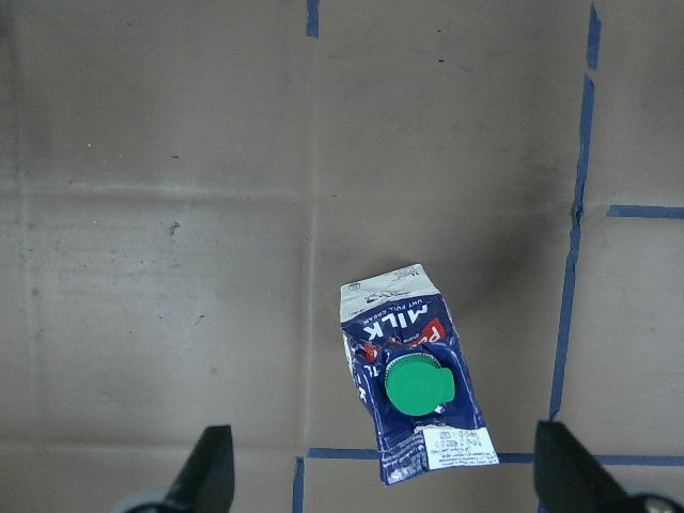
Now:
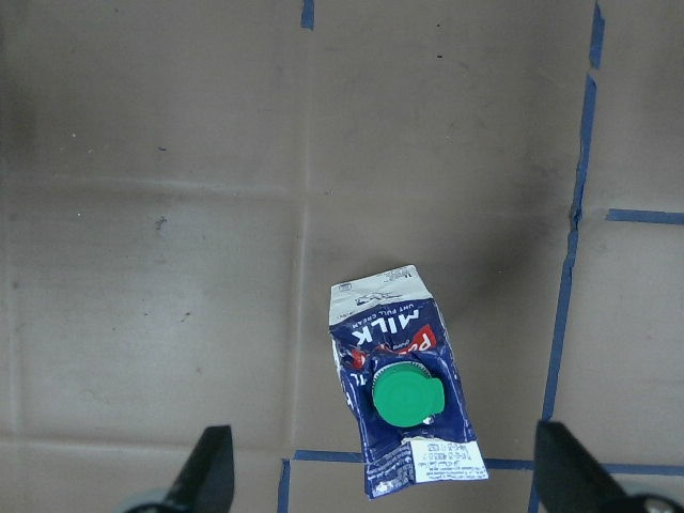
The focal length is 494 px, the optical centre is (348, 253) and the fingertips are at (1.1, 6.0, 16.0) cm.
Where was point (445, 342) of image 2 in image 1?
[453, 333]
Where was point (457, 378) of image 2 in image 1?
[466, 370]
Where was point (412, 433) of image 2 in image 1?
[424, 422]
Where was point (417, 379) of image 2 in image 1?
[428, 370]
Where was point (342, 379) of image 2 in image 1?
[356, 372]
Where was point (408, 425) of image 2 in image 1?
[420, 414]
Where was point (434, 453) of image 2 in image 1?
[446, 441]
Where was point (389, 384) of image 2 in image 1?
[401, 374]
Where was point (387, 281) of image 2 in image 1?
[395, 280]
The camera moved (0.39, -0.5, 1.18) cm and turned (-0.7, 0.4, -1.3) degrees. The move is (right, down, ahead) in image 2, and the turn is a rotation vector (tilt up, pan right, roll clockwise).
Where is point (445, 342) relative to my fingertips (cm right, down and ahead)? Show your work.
Match in image 1: (453, 333)
Lens distortion: small
Corrected for the turn = (453, 333) rotated by (0.7, -0.4, 1.3) degrees = (447, 329)
Parallax in y = 329 - 342 = -13 px
Pixels from centre = 329 - 253 = 76 px
Depth = (focal length * move down - pixels from centre * move ahead) / parallax = (494 * (-0.5) - 76 * 1.18) / (-13) = (-247 - 89.68) / (-13) = -336.68 / (-13) = 25.9 cm
Right of the camera = (x - centre x) * depth / focal length = (445 - 348) * 25.9 / 494 = 5.1 cm
Down from the camera = (y - centre y) * depth / focal length = (342 - 253) * 25.9 / 494 = 4.7 cm
Offset = (right, down, depth) - fingertips = (5.1, 4.7, 25.9) - (1.1, 6.0, 16.0) = (4.0, -1.3, 9.9) cm
Would the fingertips close on that exact spot? no
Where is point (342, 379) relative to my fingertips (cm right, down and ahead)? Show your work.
Match in image 1: (356, 372)
Lens distortion: small, but the shift is too small to rely on once the turn is undone
Depth by eye ≈ 26.5 cm
Right of the camera = (x - centre x) * depth / focal length = (342 - 348) * 26.5 / 494 = -0.3 cm
Down from the camera = (y - centre y) * depth / focal length = (379 - 253) * 26.5 / 494 = 6.8 cm
Offset = (right, down, depth) - fingertips = (-0.3, 6.8, 26.5) - (1.1, 6.0, 16.0) = (-1.4, 0.8, 10.5) cm
Would the fingertips close on that exact spot? no
